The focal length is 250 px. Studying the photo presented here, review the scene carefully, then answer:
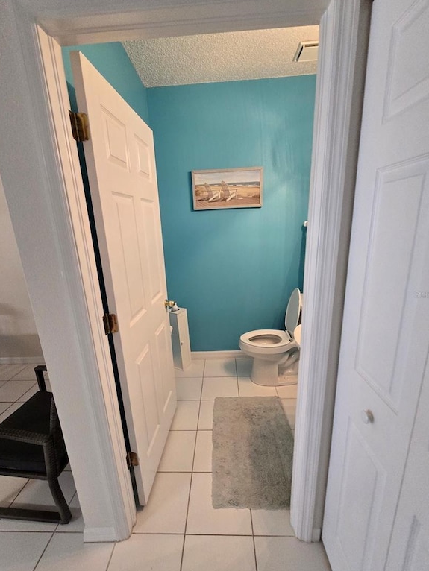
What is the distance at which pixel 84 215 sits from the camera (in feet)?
2.93

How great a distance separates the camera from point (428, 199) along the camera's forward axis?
53 centimetres

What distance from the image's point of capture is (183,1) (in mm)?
720

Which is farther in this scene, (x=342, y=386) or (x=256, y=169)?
(x=256, y=169)

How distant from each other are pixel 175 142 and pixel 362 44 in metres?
1.88

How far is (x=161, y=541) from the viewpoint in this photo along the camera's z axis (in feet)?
3.74

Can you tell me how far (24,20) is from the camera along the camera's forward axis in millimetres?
718

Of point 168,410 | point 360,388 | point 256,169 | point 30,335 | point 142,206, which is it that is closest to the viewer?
point 360,388

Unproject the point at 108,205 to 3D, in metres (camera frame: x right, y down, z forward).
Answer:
(-0.42, -0.32, 1.01)

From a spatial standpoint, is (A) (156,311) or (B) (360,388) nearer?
(B) (360,388)

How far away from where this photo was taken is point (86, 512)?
112 centimetres

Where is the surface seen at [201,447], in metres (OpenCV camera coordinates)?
(-0.09, 1.09, 1.65)

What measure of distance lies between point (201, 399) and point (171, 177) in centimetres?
203

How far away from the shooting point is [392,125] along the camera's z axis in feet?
2.06

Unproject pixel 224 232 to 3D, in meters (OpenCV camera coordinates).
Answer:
(0.10, -0.51, 2.47)

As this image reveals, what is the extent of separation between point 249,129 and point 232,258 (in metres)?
1.14

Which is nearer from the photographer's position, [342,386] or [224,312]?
[342,386]

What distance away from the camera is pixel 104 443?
1.03 metres

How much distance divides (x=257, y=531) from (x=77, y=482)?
878 mm

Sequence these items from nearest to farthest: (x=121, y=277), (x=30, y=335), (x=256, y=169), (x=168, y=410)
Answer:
(x=121, y=277)
(x=168, y=410)
(x=256, y=169)
(x=30, y=335)

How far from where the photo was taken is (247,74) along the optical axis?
210cm

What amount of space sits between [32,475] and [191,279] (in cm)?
184

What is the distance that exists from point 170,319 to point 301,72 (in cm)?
240
